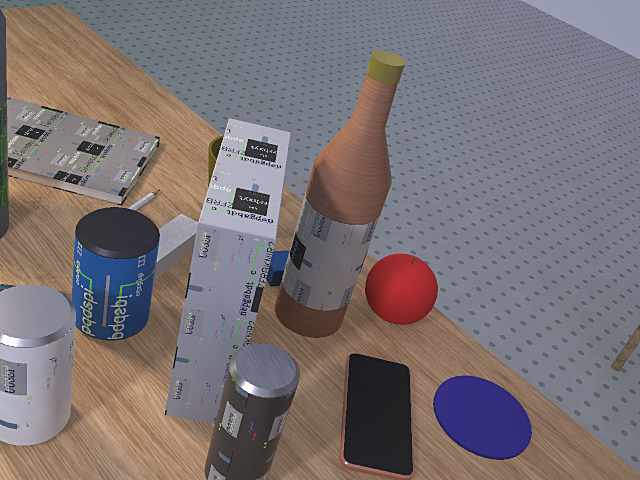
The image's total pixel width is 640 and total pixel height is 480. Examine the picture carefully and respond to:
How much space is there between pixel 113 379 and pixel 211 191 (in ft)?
0.729

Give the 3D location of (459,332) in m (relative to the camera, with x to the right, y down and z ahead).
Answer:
(0.159, 0.106, 0.827)

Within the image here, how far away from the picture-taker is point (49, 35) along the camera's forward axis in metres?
1.174

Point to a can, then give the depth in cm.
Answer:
(114, 272), 63.8 cm

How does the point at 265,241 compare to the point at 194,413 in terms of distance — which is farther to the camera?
the point at 194,413

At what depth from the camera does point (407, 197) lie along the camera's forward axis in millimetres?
2652

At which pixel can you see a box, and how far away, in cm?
(228, 265), 53.8 cm

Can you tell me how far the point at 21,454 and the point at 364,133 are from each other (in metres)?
0.390

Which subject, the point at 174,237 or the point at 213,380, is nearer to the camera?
the point at 213,380

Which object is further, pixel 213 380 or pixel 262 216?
pixel 213 380

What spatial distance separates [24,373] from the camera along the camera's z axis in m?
0.529

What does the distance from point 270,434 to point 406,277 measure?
0.280 metres

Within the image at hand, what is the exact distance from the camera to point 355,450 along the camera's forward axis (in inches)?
25.55

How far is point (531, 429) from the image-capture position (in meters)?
0.728

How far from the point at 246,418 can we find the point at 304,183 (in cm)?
205.7

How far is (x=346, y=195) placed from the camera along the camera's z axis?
2.156 feet

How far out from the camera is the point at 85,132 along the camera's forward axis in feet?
3.101

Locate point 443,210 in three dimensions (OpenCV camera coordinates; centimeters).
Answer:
(45.0, -10.8, 264.0)

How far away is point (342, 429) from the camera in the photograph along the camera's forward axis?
0.667m
